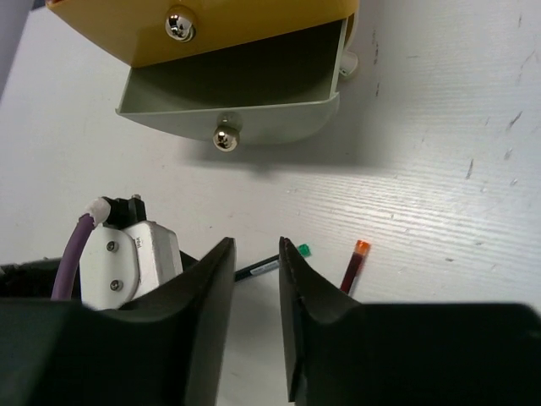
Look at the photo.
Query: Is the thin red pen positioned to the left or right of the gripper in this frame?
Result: Right
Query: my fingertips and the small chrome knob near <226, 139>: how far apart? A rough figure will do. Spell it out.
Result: Six inches
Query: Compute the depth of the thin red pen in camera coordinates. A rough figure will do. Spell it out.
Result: Ten inches
